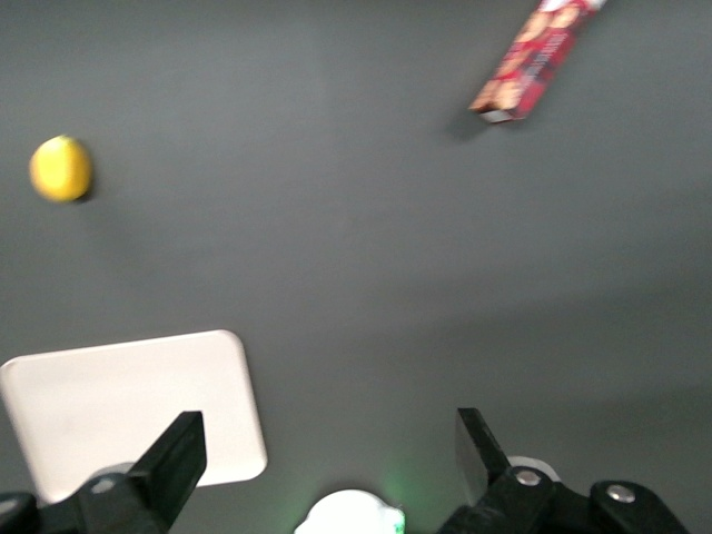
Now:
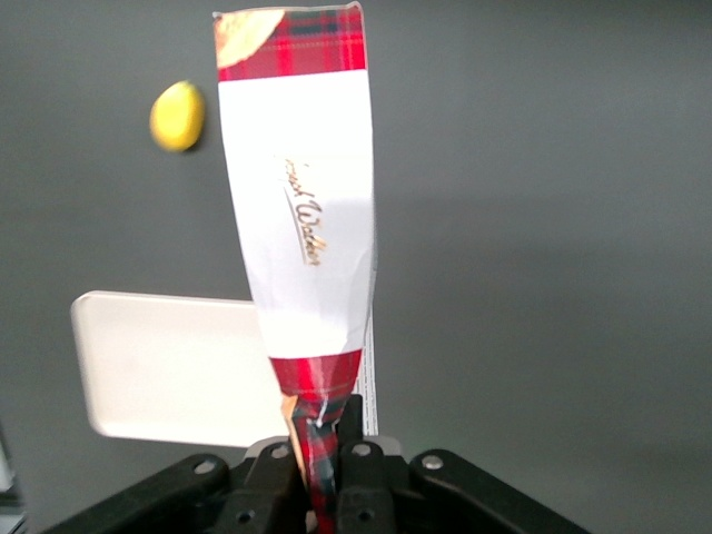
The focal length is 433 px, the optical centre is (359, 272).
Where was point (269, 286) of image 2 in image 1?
moved
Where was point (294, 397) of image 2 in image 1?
moved
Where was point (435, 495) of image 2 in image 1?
on the gripper
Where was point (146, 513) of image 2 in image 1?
on the gripper
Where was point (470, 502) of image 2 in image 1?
on the gripper
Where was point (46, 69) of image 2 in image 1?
out of view
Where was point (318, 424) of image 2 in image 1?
moved
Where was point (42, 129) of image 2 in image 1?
out of view
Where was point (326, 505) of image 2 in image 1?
on the gripper
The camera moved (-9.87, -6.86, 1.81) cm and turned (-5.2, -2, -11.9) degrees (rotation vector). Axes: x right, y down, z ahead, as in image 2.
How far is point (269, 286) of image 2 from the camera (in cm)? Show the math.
Same point in image 1: it moved, so can't triangulate
Depth ≈ 11.4 cm
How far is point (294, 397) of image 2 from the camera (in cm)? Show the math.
Same point in image 1: it moved, so can't triangulate
Depth ≈ 11.8 cm
